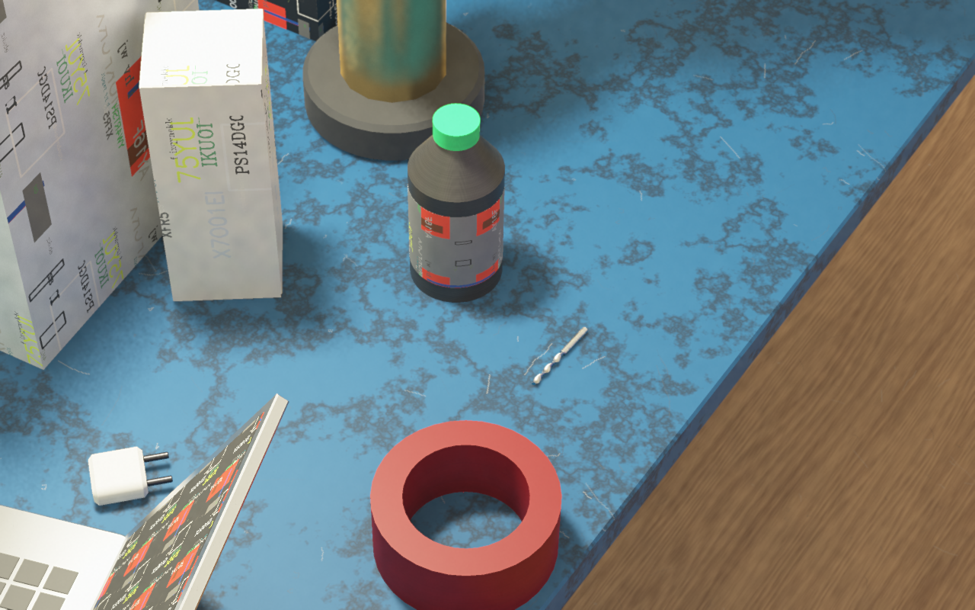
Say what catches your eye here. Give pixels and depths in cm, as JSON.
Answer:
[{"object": "bottle", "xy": [455, 209], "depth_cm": 127.2}]

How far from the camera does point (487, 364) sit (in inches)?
51.31

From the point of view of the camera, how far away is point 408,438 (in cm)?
120.1

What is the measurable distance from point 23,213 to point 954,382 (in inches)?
49.20

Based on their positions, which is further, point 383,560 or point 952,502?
point 952,502

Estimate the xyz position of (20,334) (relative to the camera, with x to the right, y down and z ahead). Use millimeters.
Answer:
(-302, 19, 1277)

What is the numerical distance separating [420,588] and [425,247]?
255 mm

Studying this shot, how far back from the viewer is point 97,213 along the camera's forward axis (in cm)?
128.4

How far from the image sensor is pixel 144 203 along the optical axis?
4.385ft

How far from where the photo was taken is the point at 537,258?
136.8 centimetres

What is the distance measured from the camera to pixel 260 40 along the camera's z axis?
1221 mm

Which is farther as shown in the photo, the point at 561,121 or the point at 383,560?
the point at 561,121

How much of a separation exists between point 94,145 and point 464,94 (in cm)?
29.6

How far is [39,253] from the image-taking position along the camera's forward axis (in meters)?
1.24

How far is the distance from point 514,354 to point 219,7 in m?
0.42

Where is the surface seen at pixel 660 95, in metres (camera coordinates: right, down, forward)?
(0.129, -0.157, 1.480)

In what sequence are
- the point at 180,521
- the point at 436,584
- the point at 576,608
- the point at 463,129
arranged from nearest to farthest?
the point at 180,521 → the point at 436,584 → the point at 463,129 → the point at 576,608

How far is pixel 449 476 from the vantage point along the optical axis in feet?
4.00
